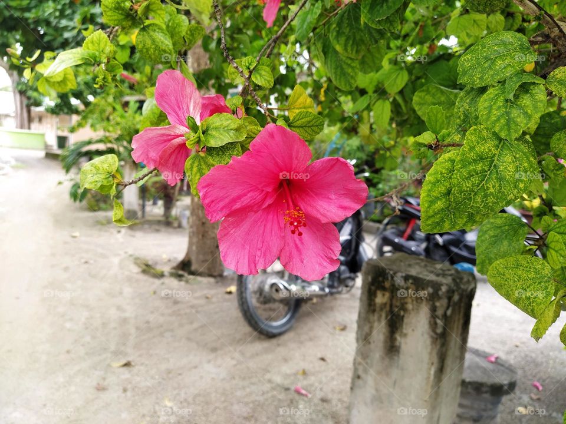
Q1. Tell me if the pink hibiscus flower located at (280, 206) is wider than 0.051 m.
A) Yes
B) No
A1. A

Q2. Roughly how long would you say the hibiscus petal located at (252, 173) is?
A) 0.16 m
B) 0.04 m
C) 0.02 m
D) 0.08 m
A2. D

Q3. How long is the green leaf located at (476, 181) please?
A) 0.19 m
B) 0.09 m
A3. B

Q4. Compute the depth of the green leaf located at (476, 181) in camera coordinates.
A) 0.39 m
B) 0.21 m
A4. A

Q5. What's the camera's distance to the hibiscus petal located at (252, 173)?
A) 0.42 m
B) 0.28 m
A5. A

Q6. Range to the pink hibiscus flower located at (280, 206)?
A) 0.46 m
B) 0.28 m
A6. A

